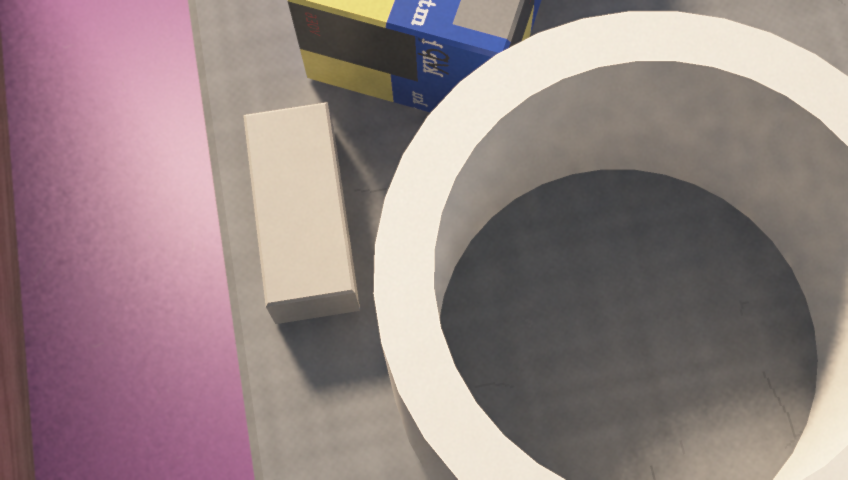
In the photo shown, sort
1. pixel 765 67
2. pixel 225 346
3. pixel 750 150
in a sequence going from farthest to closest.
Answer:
1. pixel 225 346
2. pixel 750 150
3. pixel 765 67

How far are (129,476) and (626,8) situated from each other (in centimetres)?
92.1

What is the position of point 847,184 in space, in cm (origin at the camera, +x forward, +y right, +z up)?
(19.8, 7.3, 1.0)

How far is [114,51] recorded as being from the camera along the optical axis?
1.224m

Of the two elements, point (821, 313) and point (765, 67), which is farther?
point (821, 313)

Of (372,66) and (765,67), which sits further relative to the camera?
(372,66)

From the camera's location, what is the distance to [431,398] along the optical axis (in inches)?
7.04

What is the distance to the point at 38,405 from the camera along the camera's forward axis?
1.098m

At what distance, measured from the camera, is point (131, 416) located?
1.092 meters

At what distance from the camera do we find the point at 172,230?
1.154 meters

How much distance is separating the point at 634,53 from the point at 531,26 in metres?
0.056

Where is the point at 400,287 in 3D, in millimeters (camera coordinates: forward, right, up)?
(185, -4, -8)

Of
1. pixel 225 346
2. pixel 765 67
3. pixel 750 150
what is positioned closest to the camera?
pixel 765 67

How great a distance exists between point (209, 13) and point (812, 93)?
0.133m

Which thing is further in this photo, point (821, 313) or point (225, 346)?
point (225, 346)

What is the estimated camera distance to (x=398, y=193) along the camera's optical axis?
0.190m

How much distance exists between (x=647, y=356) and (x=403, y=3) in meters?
0.085

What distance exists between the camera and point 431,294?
184 mm

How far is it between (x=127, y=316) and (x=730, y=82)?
0.994 m

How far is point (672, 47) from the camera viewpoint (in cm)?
19.8

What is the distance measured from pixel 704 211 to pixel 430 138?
0.074 metres

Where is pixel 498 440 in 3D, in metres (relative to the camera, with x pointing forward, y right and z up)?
(0.176, 0.011, -0.031)

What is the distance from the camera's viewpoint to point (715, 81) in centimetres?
20.1
